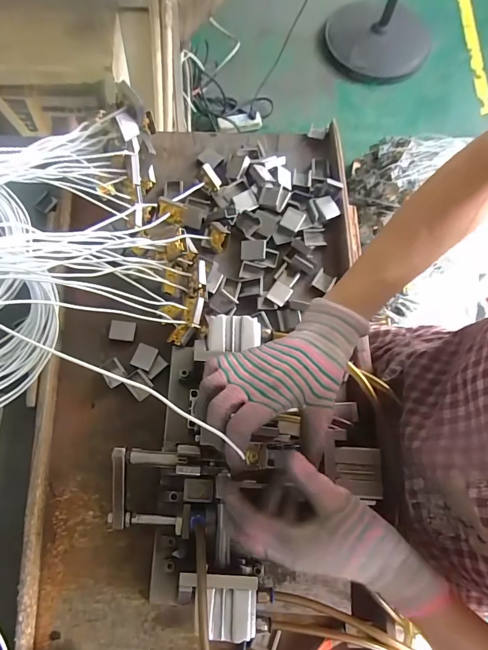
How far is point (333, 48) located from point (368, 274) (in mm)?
1937

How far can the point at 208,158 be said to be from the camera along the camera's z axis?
61.5cm

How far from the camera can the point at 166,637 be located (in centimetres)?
33.2

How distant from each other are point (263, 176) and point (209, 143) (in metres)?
0.109

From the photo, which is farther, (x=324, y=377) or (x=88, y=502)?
(x=88, y=502)

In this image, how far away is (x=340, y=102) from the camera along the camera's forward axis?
189.7 cm

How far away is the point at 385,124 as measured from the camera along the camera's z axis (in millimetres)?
1903

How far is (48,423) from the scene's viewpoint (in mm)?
397

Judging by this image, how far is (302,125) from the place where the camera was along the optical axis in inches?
72.29

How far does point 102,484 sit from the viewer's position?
394mm

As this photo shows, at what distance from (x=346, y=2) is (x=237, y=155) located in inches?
73.09

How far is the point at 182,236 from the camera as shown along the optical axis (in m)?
0.449

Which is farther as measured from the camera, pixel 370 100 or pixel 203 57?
pixel 370 100

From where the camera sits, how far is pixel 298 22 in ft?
6.032

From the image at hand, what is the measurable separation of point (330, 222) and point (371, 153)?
0.735m

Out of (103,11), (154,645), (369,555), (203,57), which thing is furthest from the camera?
(203,57)

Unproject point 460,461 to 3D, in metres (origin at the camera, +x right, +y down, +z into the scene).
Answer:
(0.158, 0.106, 0.282)

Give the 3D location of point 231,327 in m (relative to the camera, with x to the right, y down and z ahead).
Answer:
(-0.017, 0.009, 0.411)

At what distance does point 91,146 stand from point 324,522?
0.491 meters

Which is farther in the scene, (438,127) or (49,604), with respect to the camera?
(438,127)

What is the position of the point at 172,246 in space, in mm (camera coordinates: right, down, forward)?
(-88, -83, 461)

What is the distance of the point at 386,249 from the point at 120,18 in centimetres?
85.4

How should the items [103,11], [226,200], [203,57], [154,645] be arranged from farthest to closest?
1. [203,57]
2. [103,11]
3. [226,200]
4. [154,645]
